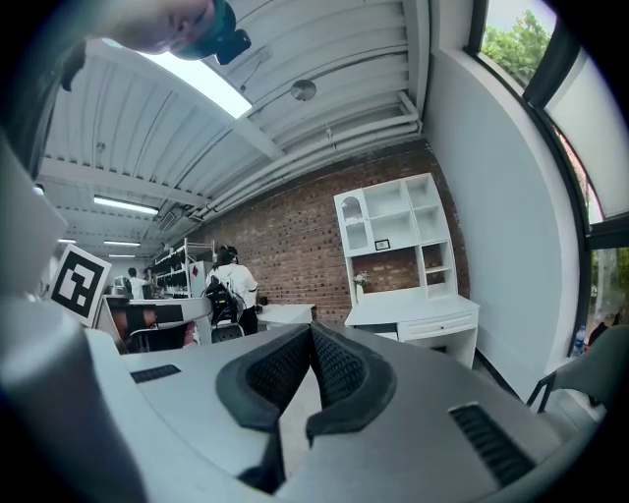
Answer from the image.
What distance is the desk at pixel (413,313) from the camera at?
I'd say 918 millimeters.
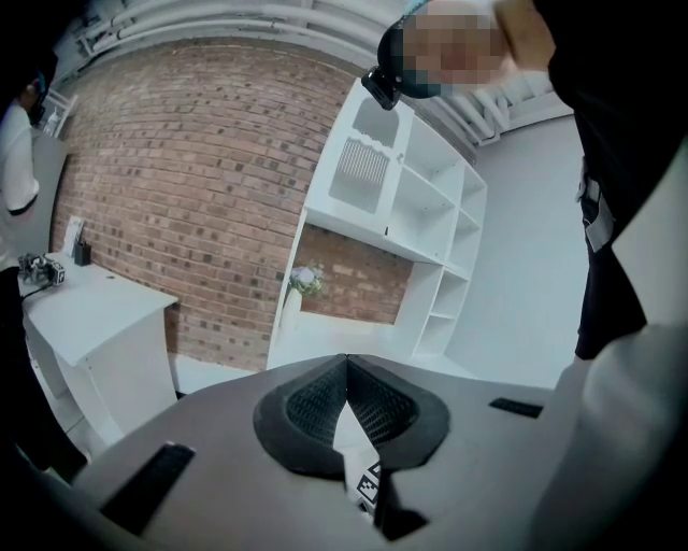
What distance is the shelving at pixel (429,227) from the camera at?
I'd say 848 millimeters.
